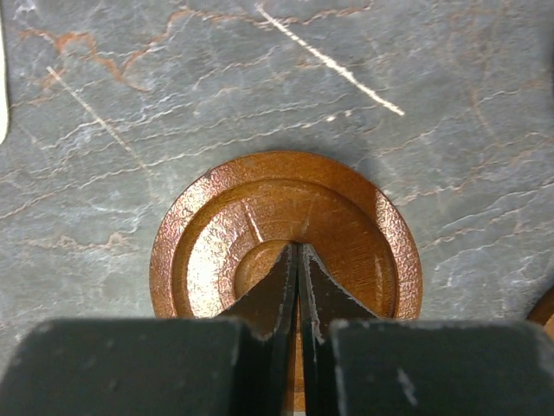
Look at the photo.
Q: Checking: how far is the surface at 281,242 from my camera right now? Round it.
A: About 15 cm from the camera.
Q: Which has the lower depth value, the surface at 299,61 or the surface at 139,255?
A: Pretty sure it's the surface at 299,61.
Q: I want to know how far the surface at 486,181 is from the camera. Round it.
A: I'd say 14 cm.
Q: Give me the depth of the surface at 308,94. Round it.
A: Roughly 14 cm.
Q: the depth at the surface at 46,21? Round it.
A: Close to 15 cm.
